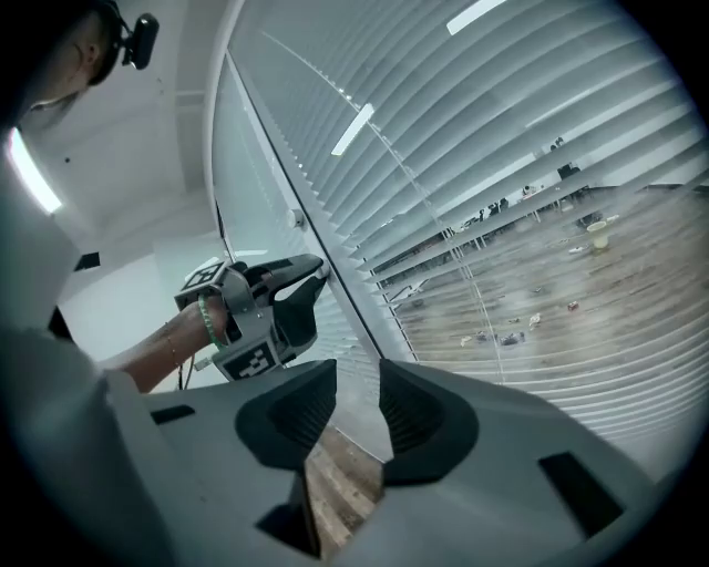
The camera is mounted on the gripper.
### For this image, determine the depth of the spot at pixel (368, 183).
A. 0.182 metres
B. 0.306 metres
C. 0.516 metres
A. 0.182 metres

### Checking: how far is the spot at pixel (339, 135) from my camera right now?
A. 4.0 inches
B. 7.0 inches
B. 7.0 inches

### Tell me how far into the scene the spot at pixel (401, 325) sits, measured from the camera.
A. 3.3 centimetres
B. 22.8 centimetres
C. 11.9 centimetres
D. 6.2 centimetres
B. 22.8 centimetres

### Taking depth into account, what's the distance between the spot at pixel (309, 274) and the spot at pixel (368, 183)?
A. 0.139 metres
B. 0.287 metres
A. 0.139 metres

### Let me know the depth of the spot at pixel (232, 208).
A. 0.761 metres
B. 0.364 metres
A. 0.761 metres

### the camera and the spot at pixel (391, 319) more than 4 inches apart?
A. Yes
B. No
A. Yes

